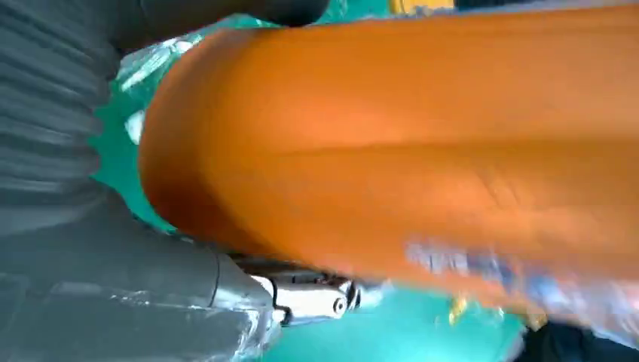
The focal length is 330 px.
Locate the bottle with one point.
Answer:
(415, 151)

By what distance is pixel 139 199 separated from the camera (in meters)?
0.213

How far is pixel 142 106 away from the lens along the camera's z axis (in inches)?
7.99

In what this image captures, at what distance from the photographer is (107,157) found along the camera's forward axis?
0.645 ft

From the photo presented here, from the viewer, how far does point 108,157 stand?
197 mm
